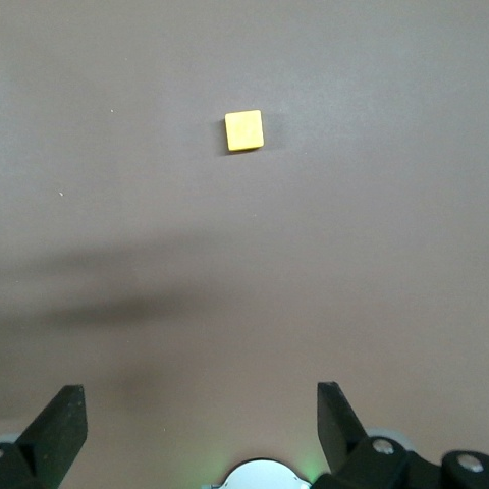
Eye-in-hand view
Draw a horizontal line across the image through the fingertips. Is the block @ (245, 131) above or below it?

above

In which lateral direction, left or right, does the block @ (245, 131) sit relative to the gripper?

right

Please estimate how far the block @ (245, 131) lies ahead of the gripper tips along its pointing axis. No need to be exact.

16 inches

